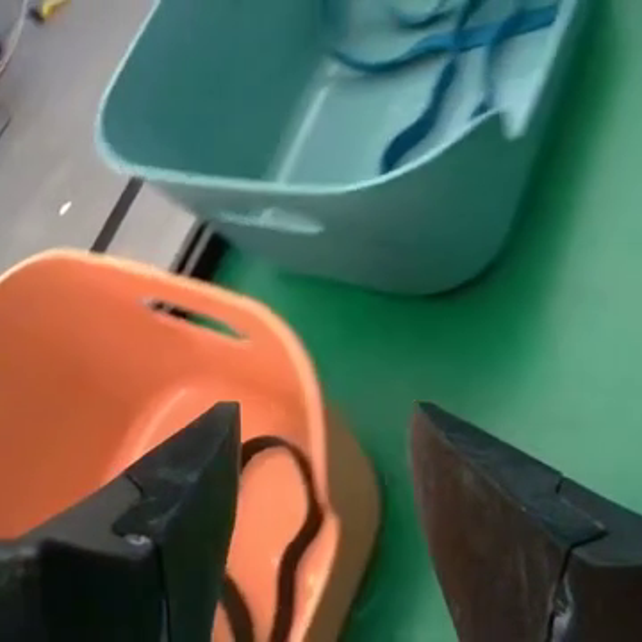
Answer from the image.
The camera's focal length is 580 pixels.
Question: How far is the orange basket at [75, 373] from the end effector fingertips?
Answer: About 0.216 metres

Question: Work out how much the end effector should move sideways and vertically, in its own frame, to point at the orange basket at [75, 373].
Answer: Left by 0.113 metres; down by 0.068 metres

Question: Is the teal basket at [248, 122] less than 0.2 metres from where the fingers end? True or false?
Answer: False

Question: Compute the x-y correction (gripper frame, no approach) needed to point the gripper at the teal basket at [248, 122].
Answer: Left by 0.028 metres; up by 0.053 metres

